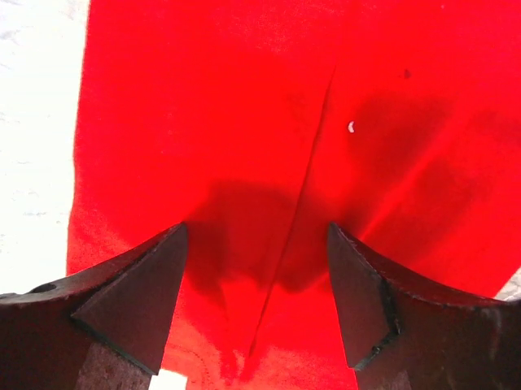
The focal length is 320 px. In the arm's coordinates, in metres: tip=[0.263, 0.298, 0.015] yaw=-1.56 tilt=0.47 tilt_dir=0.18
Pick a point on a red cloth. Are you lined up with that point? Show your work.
Red cloth: pixel (220, 105)
Where the gripper would land: (255, 233)
Offset right in the image ≈ -0.013 m
Offset up in the image ≈ 0.058 m
Image right, in the arm's axes = (cos(yaw), sin(yaw)) = (cos(-1.56), sin(-1.56)) = (0.011, -1.000)
Image up, in the arm's axes = (-sin(yaw), cos(yaw)) = (1.000, 0.011)
Move = offset right × image right + offset up × image up = -0.013 × (0.011, -1.000) + 0.058 × (1.000, 0.011) = (0.058, 0.014) m
Target = tip + move = (0.263, 0.298) + (0.058, 0.014) = (0.321, 0.312) m
Distance to move = √(0.058² + 0.014²) = 0.060 m
Lined up (within 0.02 m)? 0.060 ≥ 0.02, so no
